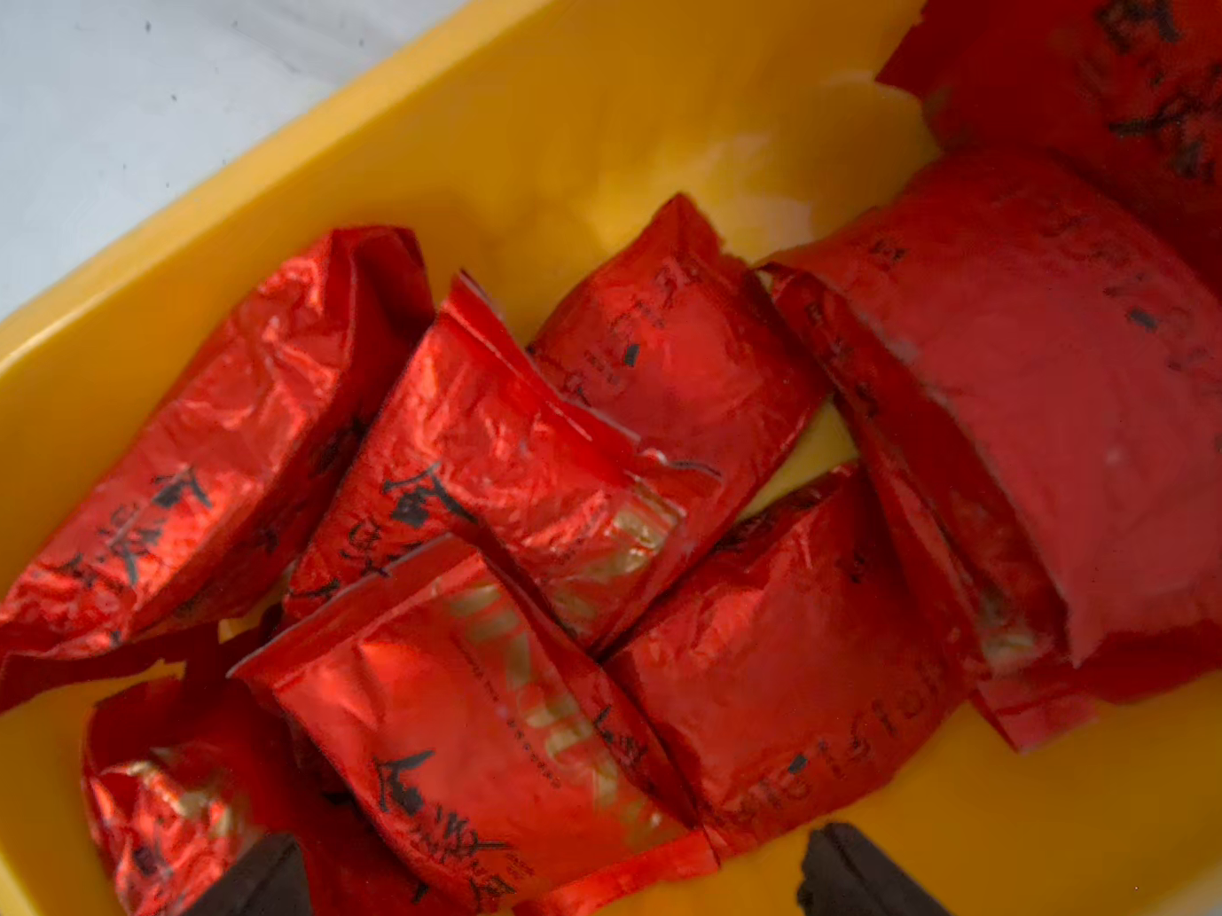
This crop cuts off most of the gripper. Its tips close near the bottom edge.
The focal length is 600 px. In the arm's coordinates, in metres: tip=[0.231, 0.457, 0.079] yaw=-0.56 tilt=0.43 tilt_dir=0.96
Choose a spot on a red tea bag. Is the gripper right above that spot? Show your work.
Red tea bag: at (790, 681)
Where the gripper would land: (553, 797)
Error right in the image ≈ 0.050 m
Error up in the image ≈ 0.017 m
Image right, in the arm's axes = (cos(yaw), sin(yaw)) = (cos(-0.56), sin(-0.56)) = (0.847, -0.531)
Image up, in the arm's axes = (-sin(yaw), cos(yaw)) = (0.531, 0.847)
Move = error right * image right + error up * image up = 0.050 * (0.847, -0.531) + 0.017 * (0.531, 0.847) = (0.051, -0.012) m
Target = tip + move = (0.231, 0.457) + (0.051, -0.012) = (0.282, 0.445) m
Distance to move = sqrt(0.051^2 + (-0.012)^2) = 0.052 m
Lined up (within 0.02 m)? 0.052 >= 0.02, so no
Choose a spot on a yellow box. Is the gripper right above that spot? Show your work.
Yellow box: at (519, 138)
Where the gripper would land: (553, 797)
Error right in the image ≈ -0.008 m
Error up in the image ≈ 0.111 m
Image right, in the arm's axes = (cos(yaw), sin(yaw)) = (cos(-0.56), sin(-0.56)) = (0.847, -0.531)
Image up, in the arm's axes = (-sin(yaw), cos(yaw)) = (0.531, 0.847)
Move = error right * image right + error up * image up = -0.008 * (0.847, -0.531) + 0.111 * (0.531, 0.847) = (0.052, 0.098) m
Target = tip + move = (0.231, 0.457) + (0.052, 0.098) = (0.283, 0.555) m
Distance to move = sqrt(0.052^2 + 0.098^2) = 0.111 m
Lined up (within 0.02 m)? 0.111 >= 0.02, so no
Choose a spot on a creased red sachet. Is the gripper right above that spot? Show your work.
Creased red sachet: at (182, 537)
Where the gripper would land: (553, 797)
Error right in the image ≈ -0.058 m
Error up in the image ≈ 0.047 m
Image right, in the arm's axes = (cos(yaw), sin(yaw)) = (cos(-0.56), sin(-0.56)) = (0.847, -0.531)
Image up, in the arm's axes = (-sin(yaw), cos(yaw)) = (0.531, 0.847)
Move = error right * image right + error up * image up = -0.058 * (0.847, -0.531) + 0.047 * (0.531, 0.847) = (-0.024, 0.071) m
Target = tip + move = (0.231, 0.457) + (-0.024, 0.071) = (0.207, 0.528) m
Distance to move = sqrt((-0.024)^2 + 0.071^2) = 0.075 m
Lined up (within 0.02 m)? 0.075 >= 0.02, so no
